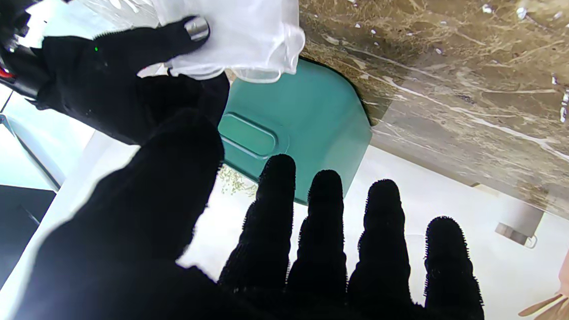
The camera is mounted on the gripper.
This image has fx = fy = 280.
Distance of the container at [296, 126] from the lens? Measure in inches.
11.5 inches.
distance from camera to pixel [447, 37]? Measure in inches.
6.3 inches.
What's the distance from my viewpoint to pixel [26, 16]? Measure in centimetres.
17.9 centimetres.
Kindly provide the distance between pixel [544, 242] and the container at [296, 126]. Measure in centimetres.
48.7 centimetres.
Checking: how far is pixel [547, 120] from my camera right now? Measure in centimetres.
18.5 centimetres.
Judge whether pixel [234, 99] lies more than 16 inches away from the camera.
No.
